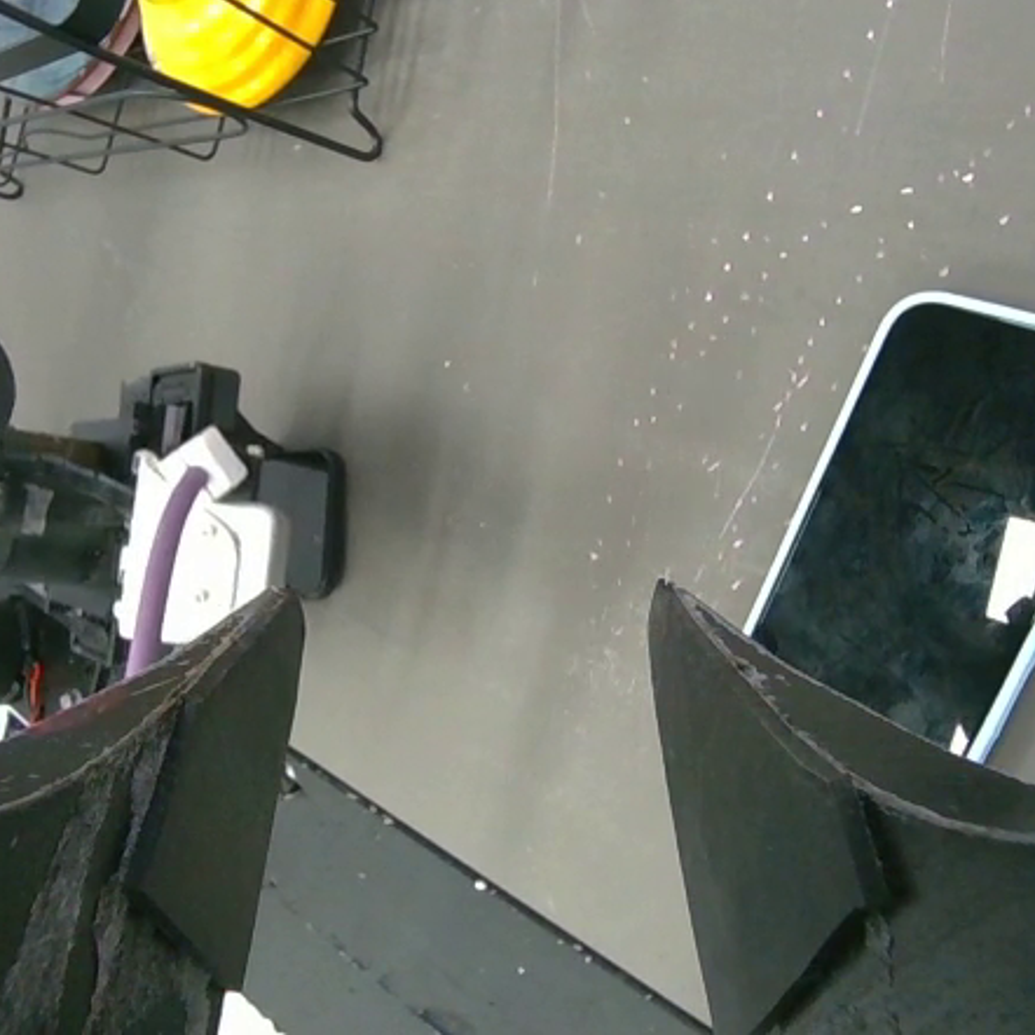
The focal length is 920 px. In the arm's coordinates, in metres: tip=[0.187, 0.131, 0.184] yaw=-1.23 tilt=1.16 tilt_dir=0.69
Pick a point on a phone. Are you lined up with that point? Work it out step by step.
Phone: at (996, 425)
Spot straight below the gripper: (813, 622)
Offset right in the picture: about 0.055 m
Offset up in the picture: about 0.054 m
Picture right, in the arm's axes = (cos(yaw), sin(yaw)) = (cos(-1.23), sin(-1.23)) = (0.334, -0.942)
Picture up, in the arm's axes = (-sin(yaw), cos(yaw)) = (0.942, 0.334)
Move = offset right * picture right + offset up * picture up = 0.055 * (0.334, -0.942) + 0.054 * (0.942, 0.334) = (0.069, -0.034) m
Target = tip + move = (0.187, 0.131) + (0.069, -0.034) = (0.256, 0.097) m
Length of the move = sqrt(0.069^2 + (-0.034)^2) = 0.077 m
Lined up (within 0.02 m)? 0.077 >= 0.02, so no
